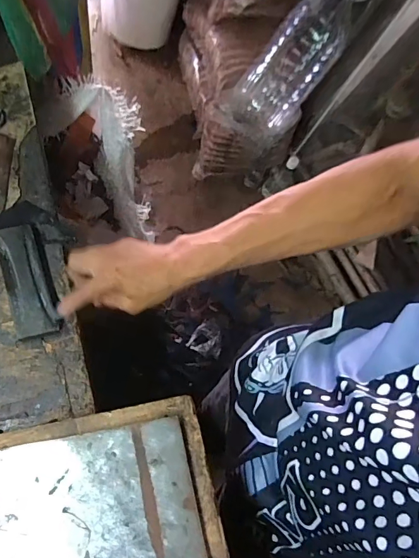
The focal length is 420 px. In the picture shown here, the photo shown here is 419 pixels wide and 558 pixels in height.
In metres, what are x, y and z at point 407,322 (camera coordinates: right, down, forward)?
(0.141, 0.037, 0.341)

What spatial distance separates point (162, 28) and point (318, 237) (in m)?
1.654

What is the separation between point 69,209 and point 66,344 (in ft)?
1.474

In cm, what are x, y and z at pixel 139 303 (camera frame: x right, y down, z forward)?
(-8.1, 3.1, 47.0)

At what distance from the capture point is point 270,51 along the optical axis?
4.641 feet

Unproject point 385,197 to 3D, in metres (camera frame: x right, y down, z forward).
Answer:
(0.151, -0.067, 0.432)

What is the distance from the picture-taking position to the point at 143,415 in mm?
436

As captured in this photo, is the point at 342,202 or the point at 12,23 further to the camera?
the point at 12,23

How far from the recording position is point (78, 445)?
0.412 metres

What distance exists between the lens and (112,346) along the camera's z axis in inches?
50.24

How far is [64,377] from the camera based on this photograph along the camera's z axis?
18.59 inches

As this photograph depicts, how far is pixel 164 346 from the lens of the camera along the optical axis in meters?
1.345

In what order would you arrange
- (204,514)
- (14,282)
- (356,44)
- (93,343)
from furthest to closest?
(356,44), (93,343), (14,282), (204,514)

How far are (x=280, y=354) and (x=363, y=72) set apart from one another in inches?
48.61

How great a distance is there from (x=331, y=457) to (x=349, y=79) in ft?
4.495

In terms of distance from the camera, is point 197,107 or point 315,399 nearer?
point 315,399

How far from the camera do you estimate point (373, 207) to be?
0.439 metres

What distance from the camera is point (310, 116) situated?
155.1 centimetres

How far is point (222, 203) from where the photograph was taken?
1631mm

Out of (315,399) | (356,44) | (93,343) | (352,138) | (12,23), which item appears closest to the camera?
(315,399)

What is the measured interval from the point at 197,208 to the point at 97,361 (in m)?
0.695

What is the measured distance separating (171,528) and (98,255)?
0.308m

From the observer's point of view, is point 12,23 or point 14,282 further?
point 12,23
